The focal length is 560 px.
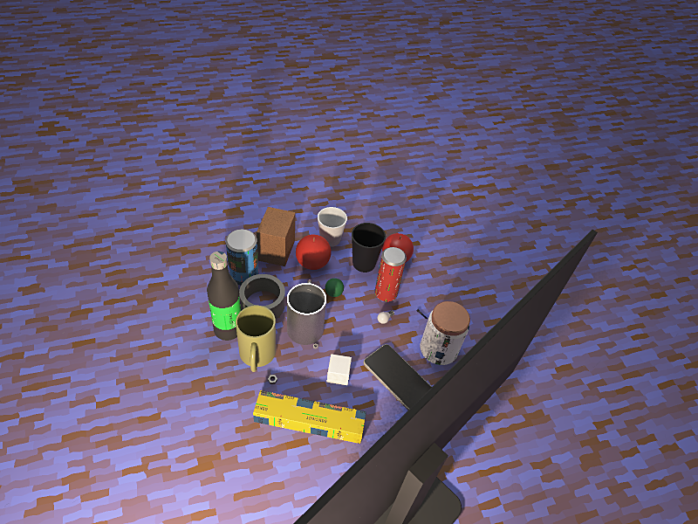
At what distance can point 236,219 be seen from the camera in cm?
140.9

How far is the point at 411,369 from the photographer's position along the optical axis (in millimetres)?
1164

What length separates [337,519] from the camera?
0.579m

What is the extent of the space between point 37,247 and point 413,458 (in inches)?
40.23

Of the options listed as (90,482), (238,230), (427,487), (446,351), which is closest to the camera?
(427,487)

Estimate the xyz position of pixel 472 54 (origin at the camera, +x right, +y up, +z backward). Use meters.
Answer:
(0.445, 0.747, -2.037)

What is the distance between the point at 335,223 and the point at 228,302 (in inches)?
15.65

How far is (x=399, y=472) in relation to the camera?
70.8cm

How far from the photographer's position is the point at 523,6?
232.7 cm

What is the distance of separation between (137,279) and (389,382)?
0.604 m

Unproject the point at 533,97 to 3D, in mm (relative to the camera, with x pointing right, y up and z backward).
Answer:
(617, 550, -1887)

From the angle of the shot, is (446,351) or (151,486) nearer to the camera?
(151,486)

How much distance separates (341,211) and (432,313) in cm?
36.9

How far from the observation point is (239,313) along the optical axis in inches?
43.18

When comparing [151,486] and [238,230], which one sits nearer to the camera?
[151,486]

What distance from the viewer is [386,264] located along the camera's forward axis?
1185 mm

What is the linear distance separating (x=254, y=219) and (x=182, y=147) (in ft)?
1.140

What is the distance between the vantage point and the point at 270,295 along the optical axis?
1.266m

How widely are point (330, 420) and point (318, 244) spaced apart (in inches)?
16.08

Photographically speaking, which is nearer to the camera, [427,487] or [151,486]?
[427,487]

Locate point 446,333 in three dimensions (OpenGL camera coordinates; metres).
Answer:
(0.189, -0.138, -1.098)

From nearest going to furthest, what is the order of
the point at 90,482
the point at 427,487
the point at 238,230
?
1. the point at 427,487
2. the point at 90,482
3. the point at 238,230

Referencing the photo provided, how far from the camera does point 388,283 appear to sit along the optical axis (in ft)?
4.024
